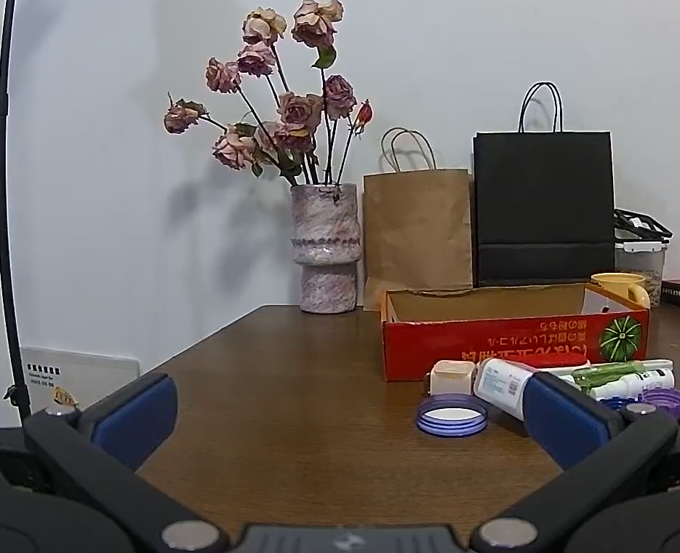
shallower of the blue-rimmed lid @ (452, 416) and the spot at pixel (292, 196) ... the blue-rimmed lid @ (452, 416)
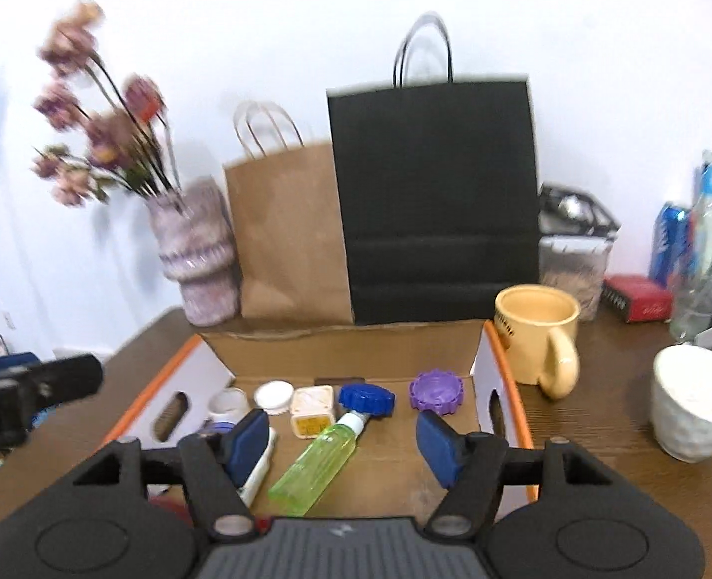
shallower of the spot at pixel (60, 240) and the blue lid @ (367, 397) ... the blue lid @ (367, 397)
